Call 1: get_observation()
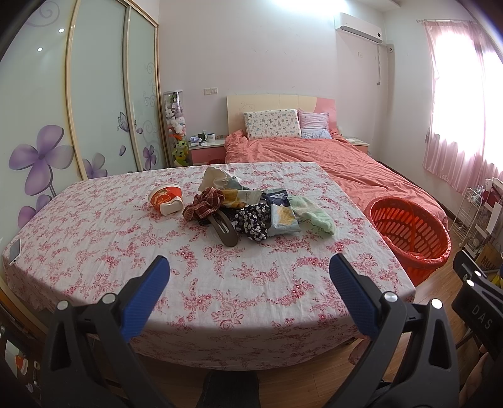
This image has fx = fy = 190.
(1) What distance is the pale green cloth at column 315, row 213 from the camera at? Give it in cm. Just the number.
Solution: 37.2
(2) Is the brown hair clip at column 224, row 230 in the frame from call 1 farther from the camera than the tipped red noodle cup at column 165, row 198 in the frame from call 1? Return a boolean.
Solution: false
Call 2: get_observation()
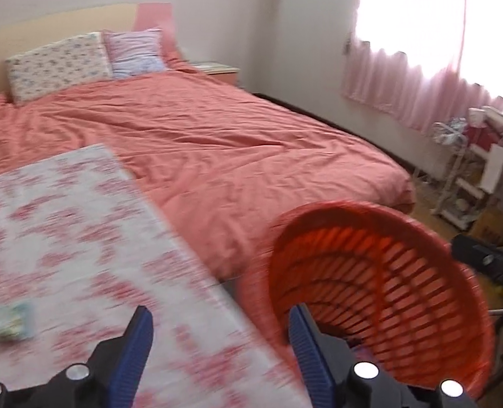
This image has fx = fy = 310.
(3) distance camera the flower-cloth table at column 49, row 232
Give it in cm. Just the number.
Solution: 25.6
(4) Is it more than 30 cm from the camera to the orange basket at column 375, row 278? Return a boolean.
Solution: true
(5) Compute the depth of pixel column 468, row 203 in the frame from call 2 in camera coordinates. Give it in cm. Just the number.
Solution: 168.0
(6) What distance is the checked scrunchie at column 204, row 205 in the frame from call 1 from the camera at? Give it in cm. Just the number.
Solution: 37.6
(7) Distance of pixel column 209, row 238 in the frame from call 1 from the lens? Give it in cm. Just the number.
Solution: 35.4
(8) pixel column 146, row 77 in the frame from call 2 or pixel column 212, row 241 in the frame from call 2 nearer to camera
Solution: pixel column 212, row 241 in the frame from call 2
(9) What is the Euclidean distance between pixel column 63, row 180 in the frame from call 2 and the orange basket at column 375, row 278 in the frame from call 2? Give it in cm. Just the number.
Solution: 43.4
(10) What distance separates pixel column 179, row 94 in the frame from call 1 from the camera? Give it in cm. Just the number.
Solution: 195.2
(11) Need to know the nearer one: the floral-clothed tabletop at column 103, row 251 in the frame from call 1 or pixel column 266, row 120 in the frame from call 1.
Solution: floral-clothed tabletop at column 103, row 251 in the frame from call 1
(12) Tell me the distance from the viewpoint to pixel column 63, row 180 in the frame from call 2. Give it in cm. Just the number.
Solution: 33.3
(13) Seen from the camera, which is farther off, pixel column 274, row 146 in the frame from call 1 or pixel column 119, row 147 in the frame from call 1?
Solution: pixel column 274, row 146 in the frame from call 1
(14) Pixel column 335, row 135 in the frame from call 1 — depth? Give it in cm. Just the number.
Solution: 226.2
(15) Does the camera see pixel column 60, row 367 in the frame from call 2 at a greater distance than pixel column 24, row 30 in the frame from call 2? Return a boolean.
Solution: false
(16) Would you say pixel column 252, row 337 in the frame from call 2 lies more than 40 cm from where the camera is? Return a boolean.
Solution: false
